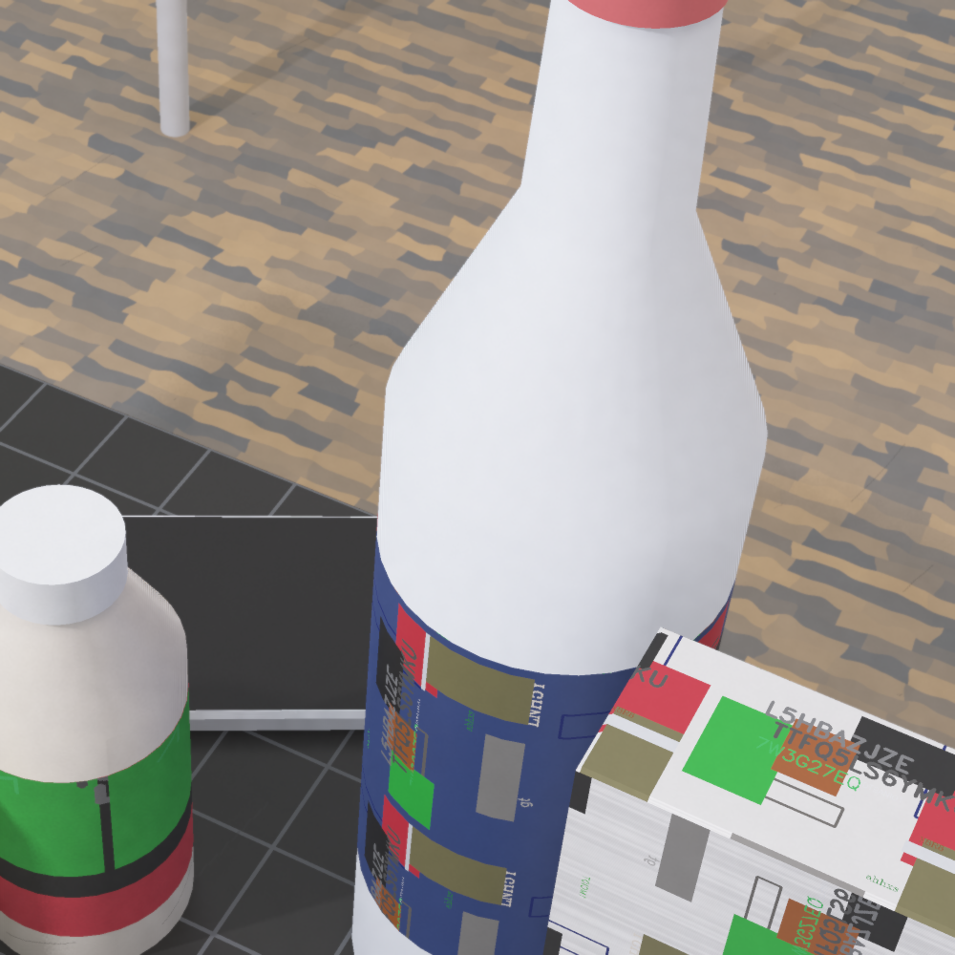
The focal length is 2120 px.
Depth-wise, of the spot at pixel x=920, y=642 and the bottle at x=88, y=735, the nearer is the bottle at x=88, y=735.
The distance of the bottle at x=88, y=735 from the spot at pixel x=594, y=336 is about 0.16 meters.
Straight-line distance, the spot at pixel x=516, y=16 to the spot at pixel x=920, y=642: 0.91 meters.
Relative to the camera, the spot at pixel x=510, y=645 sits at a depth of 0.41 meters.
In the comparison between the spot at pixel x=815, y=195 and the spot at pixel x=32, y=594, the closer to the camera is the spot at pixel x=32, y=594.
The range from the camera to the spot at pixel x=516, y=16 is 2.26 meters.
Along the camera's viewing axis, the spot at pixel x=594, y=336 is 0.38 meters out.
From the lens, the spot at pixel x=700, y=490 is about 0.40 meters away.
